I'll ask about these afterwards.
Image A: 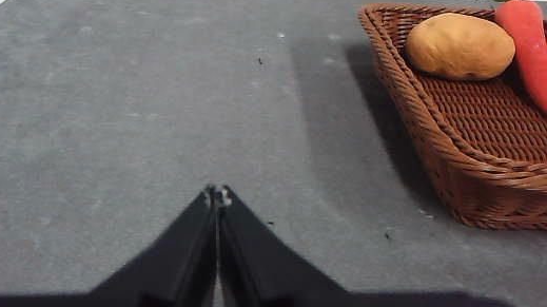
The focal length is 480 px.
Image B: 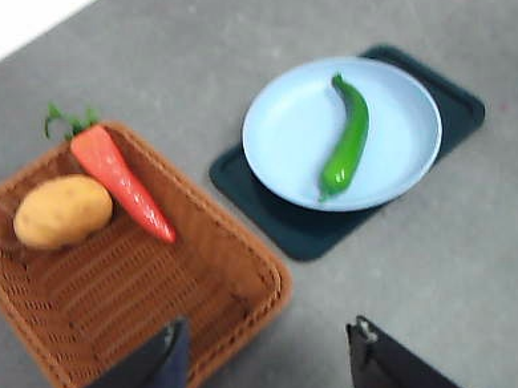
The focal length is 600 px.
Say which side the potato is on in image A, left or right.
Right
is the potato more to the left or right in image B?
Left
